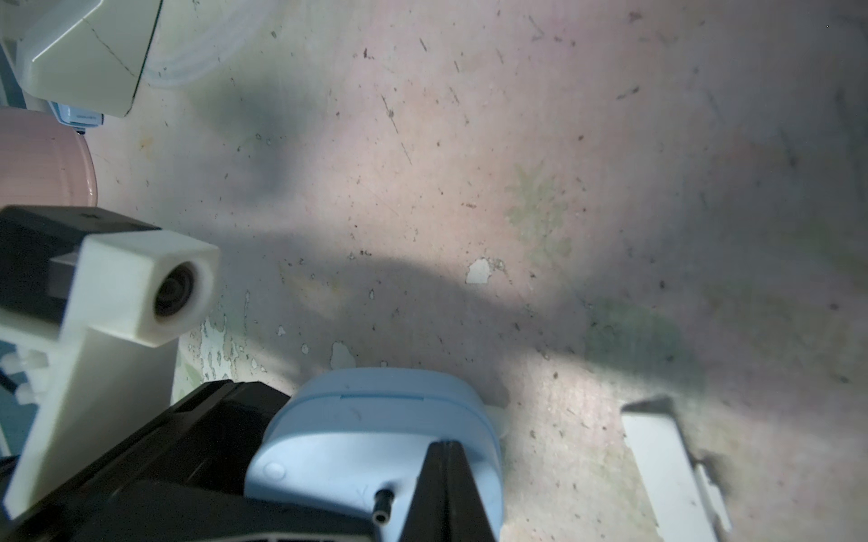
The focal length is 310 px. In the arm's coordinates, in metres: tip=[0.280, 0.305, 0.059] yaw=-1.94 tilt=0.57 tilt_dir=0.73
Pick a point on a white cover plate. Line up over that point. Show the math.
White cover plate: pixel (667, 469)
Where the gripper would land: (491, 384)
Gap right in the picture: about 0.064 m
Gap up in the picture: about -0.011 m
Picture right, in the arm's axes = (cos(yaw), sin(yaw)) = (cos(-1.94), sin(-1.94)) = (-0.361, -0.933)
Picture up, in the arm's axes = (-sin(yaw), cos(yaw)) = (0.933, -0.361)
Move = gap right * picture right + gap up * picture up = 0.064 * (-0.361, -0.933) + (-0.011) * (0.933, -0.361) = (-0.033, -0.056) m
Goal = tip + move = (0.280, 0.305) + (-0.033, -0.056) = (0.247, 0.249) m
Length of the move = sqrt((-0.033)^2 + (-0.056)^2) = 0.065 m
Lined up to begin with (within 0.02 m)? 0.065 >= 0.02, so no
